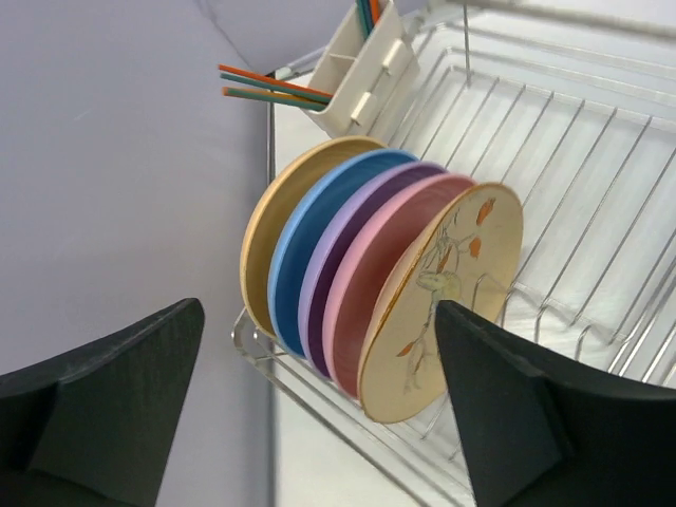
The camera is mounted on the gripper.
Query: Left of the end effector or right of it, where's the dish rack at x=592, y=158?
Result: right
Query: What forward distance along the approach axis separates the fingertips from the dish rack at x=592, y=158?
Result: 10.0 inches
